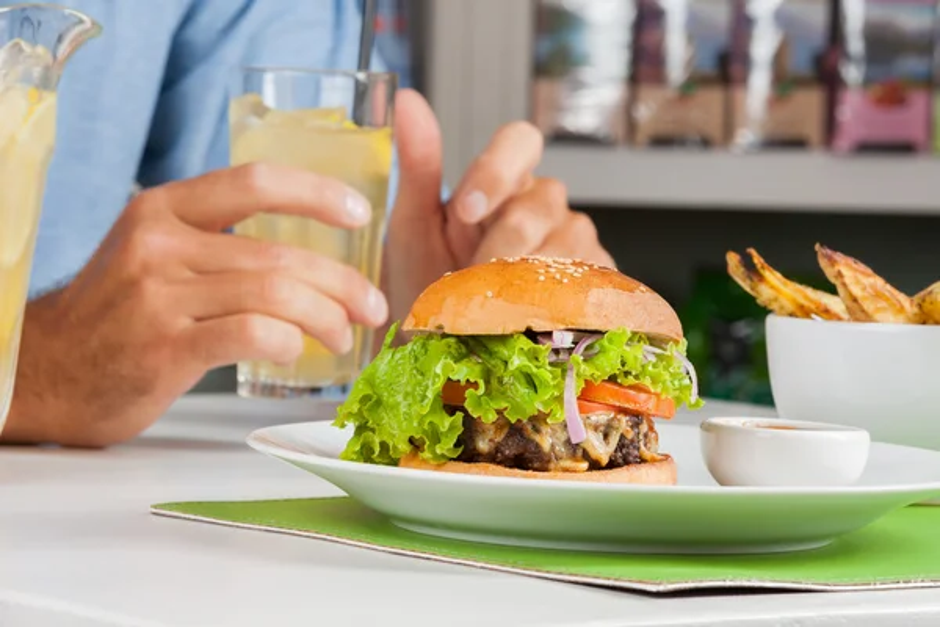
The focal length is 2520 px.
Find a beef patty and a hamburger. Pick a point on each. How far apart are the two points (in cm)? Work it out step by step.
Beef patty: at (558, 444), depth ~ 93.1 cm
Hamburger: at (527, 376), depth ~ 92.1 cm
Gap across the image ~ 2.8 cm
Depth gap = 93.1 - 92.1 = 1.0 cm
Straight-line distance = sqrt(gap across the image**2 + depth gap**2) = sqrt(2.8**2 + 1.0**2) = 3.0 cm
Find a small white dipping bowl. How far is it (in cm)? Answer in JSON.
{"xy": [782, 452], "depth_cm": 92.3}
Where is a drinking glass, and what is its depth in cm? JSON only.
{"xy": [329, 149], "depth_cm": 126.4}
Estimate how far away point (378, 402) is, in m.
0.950
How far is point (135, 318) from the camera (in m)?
1.171
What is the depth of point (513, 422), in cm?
93.2
